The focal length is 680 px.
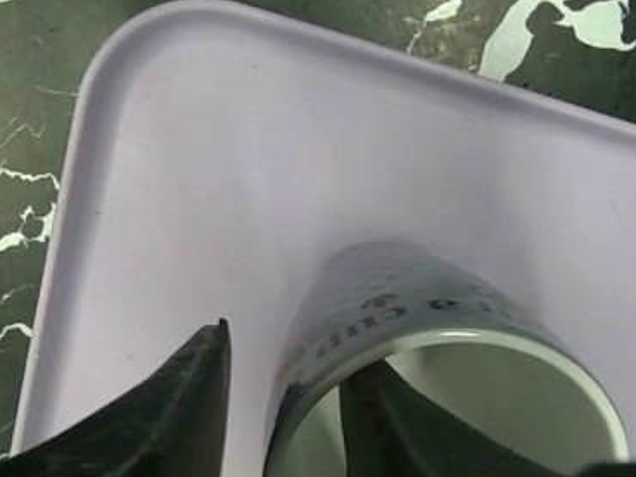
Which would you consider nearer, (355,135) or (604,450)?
(604,450)

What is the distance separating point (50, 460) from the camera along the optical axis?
0.075m

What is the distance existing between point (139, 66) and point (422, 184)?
0.086 metres

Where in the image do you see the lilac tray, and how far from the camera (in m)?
(268, 118), 0.191 m

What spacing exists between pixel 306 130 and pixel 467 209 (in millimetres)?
53

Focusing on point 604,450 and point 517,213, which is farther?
point 517,213

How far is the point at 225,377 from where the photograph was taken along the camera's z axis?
0.129 m

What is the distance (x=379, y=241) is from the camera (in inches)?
7.98

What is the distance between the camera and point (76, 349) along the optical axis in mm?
206

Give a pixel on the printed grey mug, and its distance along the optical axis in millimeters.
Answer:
[441,317], 121 millimeters

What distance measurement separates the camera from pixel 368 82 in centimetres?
19.0

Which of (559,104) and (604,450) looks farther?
(559,104)

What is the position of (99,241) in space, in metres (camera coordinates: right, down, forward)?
(-0.064, 0.001, 0.197)

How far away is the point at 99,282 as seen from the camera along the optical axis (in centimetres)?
20.0

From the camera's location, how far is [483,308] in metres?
0.129

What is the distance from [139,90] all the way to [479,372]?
120 millimetres

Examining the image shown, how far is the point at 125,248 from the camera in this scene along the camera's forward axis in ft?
0.650

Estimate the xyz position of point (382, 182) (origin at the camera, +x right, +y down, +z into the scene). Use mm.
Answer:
(19, -16, 198)

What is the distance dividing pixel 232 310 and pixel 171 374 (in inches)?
3.72
